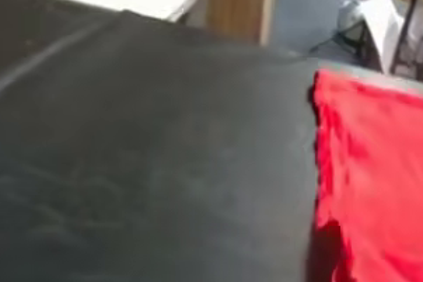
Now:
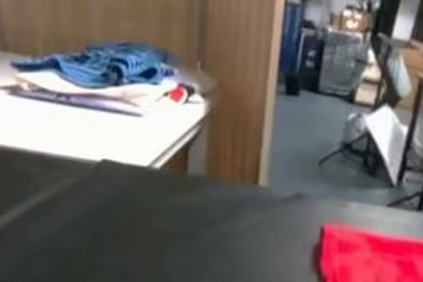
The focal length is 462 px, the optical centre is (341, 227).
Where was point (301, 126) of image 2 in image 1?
[293, 11]
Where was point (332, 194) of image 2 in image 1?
hidden
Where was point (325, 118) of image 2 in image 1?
[319, 3]
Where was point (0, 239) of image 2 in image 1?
[58, 65]
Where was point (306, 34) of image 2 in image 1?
out of view
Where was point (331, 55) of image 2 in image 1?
out of view
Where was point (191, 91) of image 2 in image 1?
out of view
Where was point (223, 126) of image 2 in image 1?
out of view
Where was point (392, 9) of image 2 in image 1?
out of view
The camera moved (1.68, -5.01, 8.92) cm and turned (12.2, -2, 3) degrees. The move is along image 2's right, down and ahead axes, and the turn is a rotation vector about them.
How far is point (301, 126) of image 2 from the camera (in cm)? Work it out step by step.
Same point in image 1: (293, 11)
Lens distortion: small
With the camera's turn undone = (293, 11) rotated by (-12.2, 2, -3) degrees = (304, 124)
Disparity in x = 304 - 301 = 3 px, too small to triangulate
Depth ~ 415.1 cm
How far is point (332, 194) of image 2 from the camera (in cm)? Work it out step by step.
Same point in image 1: hidden, so can't triangulate
Depth ~ 279.3 cm
